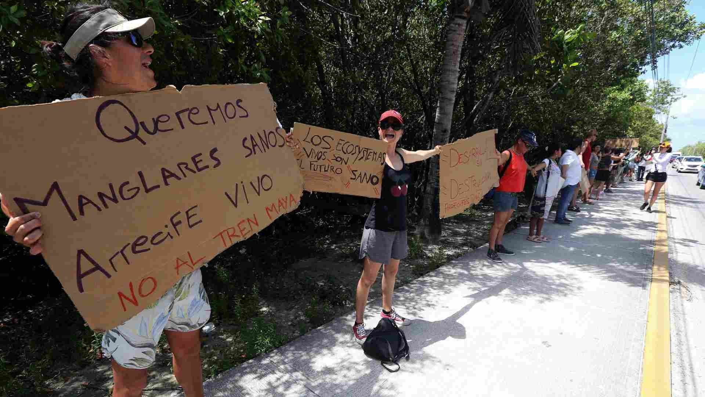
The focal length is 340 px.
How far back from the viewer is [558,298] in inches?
150

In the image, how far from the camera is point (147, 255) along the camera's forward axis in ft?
5.06

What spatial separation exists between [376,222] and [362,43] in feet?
13.8

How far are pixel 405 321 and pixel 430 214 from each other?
2684 millimetres

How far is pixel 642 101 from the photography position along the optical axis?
27.1 metres

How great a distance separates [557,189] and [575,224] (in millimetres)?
2151

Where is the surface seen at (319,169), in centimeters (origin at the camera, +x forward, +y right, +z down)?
(282, -27, -24)

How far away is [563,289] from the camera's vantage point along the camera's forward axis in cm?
404

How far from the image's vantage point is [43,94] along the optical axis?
2.73m

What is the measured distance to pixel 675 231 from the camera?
23.3 feet

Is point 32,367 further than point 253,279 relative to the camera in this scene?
No

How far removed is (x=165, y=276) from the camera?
1.59 meters

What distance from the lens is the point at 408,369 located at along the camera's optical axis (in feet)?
8.52

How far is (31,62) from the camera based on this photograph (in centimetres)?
290

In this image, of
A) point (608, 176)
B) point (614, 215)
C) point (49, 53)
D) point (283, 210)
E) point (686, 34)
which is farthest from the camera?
point (686, 34)

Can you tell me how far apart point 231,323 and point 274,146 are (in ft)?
6.55

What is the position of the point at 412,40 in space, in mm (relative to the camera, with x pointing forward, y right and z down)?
(6625, 1155, -3053)

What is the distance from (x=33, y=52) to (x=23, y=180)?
5.39 ft

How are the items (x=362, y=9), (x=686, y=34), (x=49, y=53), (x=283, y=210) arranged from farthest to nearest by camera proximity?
(x=686, y=34) → (x=362, y=9) → (x=283, y=210) → (x=49, y=53)

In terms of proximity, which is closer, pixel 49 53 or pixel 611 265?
pixel 49 53

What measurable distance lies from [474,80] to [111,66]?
7.32m

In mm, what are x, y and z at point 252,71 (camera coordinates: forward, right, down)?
(3285, -964, -1218)

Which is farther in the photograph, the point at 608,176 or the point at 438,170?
the point at 608,176
